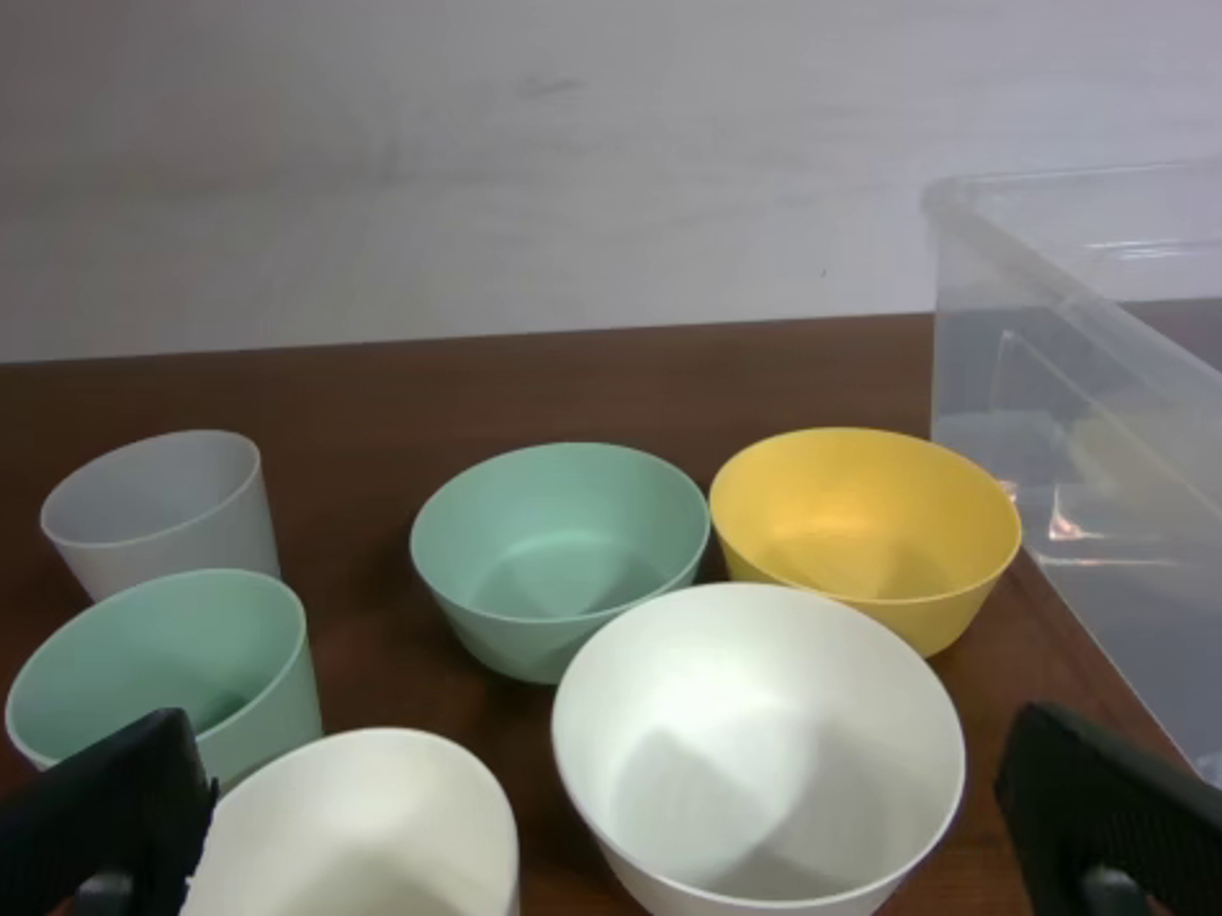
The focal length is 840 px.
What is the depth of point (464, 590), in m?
0.358
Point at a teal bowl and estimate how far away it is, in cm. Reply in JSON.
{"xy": [562, 533], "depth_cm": 39.3}
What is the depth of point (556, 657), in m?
0.298
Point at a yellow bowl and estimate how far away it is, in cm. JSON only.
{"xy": [863, 518], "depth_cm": 38.9}
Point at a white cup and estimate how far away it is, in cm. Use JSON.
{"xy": [155, 500], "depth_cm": 33.6}
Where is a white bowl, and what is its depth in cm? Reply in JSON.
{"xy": [366, 829], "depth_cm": 23.9}
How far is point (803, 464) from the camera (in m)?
0.382
